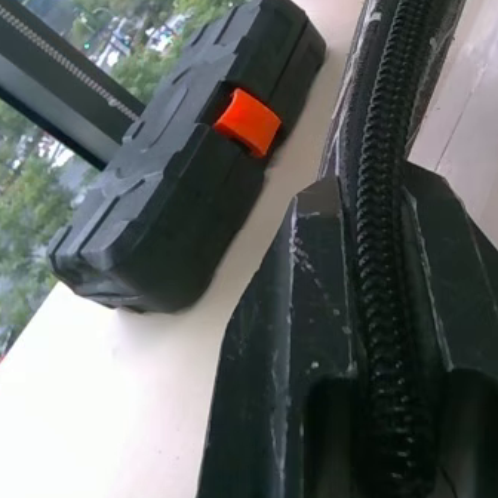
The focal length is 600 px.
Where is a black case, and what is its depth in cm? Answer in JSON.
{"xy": [184, 175], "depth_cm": 29.5}
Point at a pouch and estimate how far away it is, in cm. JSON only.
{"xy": [392, 175], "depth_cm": 7.6}
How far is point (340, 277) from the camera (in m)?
0.065
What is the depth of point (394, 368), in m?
0.062
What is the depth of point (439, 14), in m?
0.094
